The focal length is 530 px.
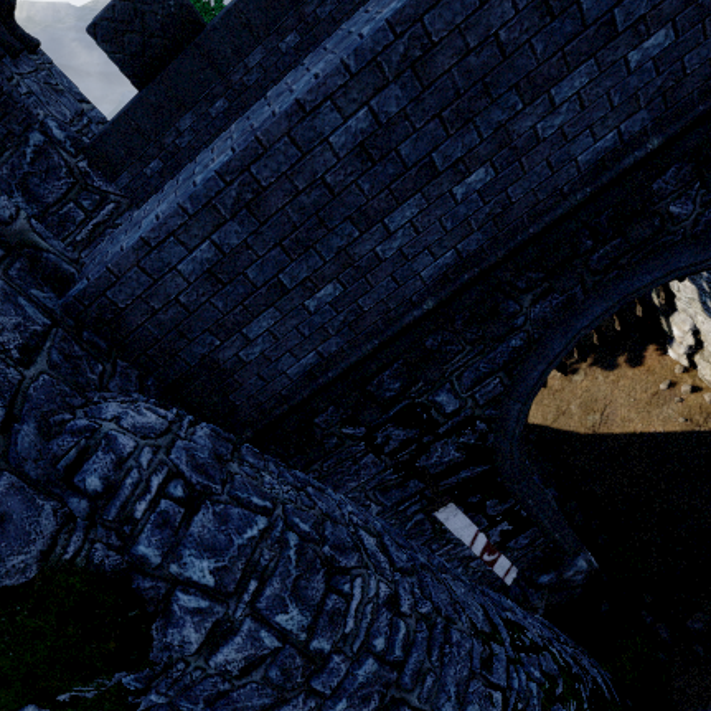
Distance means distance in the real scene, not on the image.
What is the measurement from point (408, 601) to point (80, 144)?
7574 mm

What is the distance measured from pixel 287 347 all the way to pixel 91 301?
2069 millimetres

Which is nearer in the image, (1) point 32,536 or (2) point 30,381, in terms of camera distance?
(1) point 32,536

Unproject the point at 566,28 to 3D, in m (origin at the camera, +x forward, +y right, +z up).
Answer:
(4.86, 1.82, 2.82)

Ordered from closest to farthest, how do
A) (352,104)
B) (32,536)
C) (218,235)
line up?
1. (32,536)
2. (352,104)
3. (218,235)

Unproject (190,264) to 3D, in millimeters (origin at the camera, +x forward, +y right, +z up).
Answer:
(5181, -1638, 884)

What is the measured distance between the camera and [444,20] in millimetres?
4593

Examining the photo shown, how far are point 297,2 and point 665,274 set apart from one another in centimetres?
600

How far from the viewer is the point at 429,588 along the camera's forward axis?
6.07 meters

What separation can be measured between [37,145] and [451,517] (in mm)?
7933

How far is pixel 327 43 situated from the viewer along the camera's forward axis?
513 centimetres

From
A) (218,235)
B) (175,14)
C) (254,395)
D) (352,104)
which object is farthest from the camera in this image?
(175,14)

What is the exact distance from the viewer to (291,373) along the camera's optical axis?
6.16 meters

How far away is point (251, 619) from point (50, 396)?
245 cm

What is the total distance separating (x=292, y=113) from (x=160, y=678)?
16.0 ft

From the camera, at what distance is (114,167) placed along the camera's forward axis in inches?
309

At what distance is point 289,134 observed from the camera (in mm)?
4768

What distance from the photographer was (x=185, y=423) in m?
4.83

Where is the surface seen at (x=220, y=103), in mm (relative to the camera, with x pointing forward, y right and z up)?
(7748, -1976, 3626)

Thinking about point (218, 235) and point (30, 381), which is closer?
point (30, 381)

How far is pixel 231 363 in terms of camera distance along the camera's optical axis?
5897mm

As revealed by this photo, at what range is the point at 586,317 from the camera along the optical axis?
7.09 metres

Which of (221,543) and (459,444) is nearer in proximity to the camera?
(221,543)
